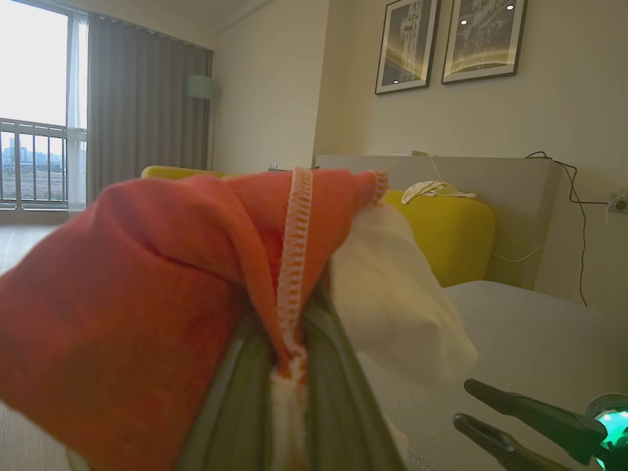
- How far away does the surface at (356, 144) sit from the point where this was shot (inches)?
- ~95.6in
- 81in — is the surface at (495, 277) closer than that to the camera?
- Yep
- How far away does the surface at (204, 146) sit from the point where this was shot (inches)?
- ~144.1in
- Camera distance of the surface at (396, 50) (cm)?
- ~213.4cm
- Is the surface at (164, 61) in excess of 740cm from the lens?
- Nope
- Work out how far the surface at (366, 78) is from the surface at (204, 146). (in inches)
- ~84.0in
